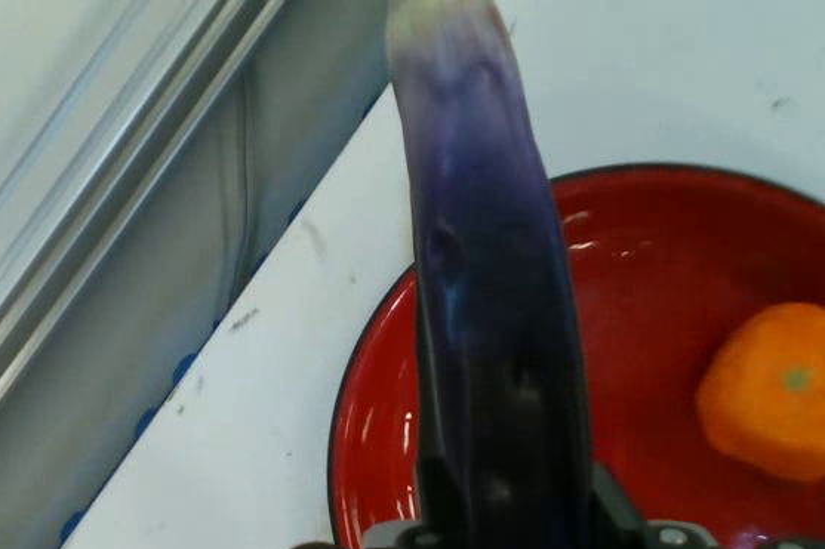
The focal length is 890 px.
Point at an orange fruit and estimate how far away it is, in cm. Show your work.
Pixel: (769, 391)
Edge pixels: (760, 312), (760, 469)
Apparent span = 469 - 312 = 157 px
True span ~ 6.0 cm
Distance from the camera = focal length * true span / apparent span = 890 * 6.0 / 157 = 34.0 cm
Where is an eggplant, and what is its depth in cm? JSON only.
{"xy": [499, 341], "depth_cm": 15.7}
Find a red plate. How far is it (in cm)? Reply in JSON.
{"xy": [648, 283], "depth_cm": 38.8}
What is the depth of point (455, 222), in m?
0.157
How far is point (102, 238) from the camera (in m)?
0.541
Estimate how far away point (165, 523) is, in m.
0.442
